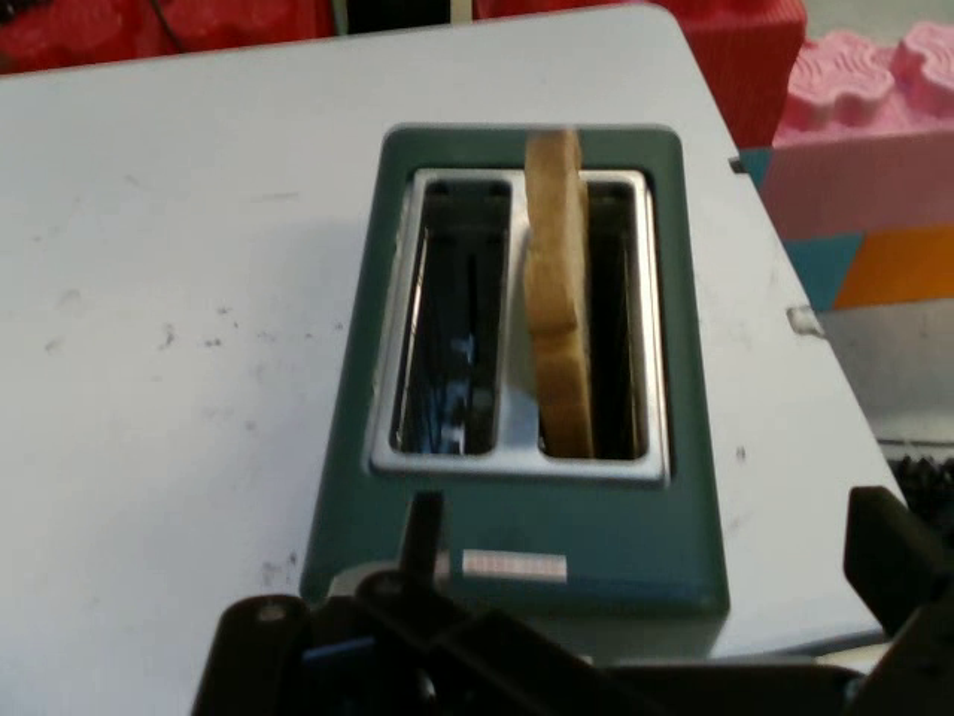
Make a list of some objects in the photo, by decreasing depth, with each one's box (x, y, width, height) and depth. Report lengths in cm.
1. orange block: [833, 225, 121, 84], 116.9 cm
2. blue block: [783, 234, 80, 76], 114.7 cm
3. pink plastic block: [762, 22, 192, 218], 97.7 cm
4. red plastic block: [474, 0, 332, 148], 86.8 cm
5. red plastic block: [0, 0, 164, 72], 81.0 cm
6. green toaster: [301, 125, 428, 494], 39.4 cm
7. bread slice: [523, 130, 72, 328], 27.3 cm

